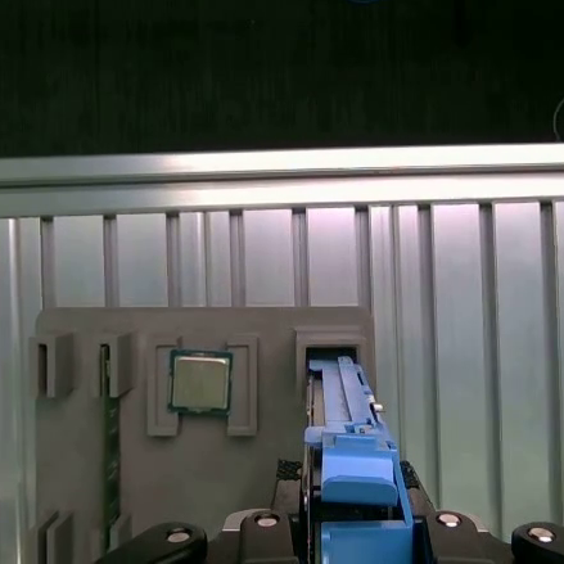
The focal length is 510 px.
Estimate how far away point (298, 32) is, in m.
1.133
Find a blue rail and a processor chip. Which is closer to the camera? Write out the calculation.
Blue rail: pixel (350, 456), depth ≈ 13.4 cm
Processor chip: pixel (201, 383), depth ≈ 29.7 cm
Depths: 13.4 < 29.7
Closer to the camera: blue rail
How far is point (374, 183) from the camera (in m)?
0.322
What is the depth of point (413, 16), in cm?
114.7
